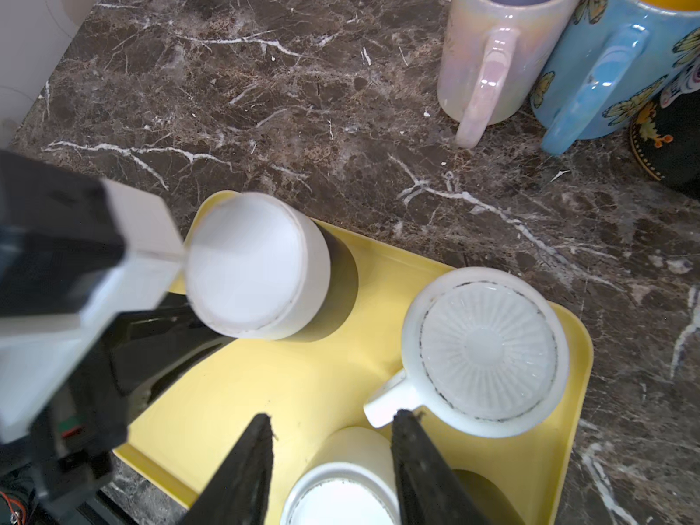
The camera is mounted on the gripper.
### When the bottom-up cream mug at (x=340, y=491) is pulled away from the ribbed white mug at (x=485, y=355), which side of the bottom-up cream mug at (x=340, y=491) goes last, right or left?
right

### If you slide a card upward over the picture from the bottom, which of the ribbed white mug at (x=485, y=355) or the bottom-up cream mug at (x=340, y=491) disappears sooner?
the bottom-up cream mug

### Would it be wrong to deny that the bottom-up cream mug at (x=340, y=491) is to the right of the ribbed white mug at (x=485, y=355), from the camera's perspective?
no

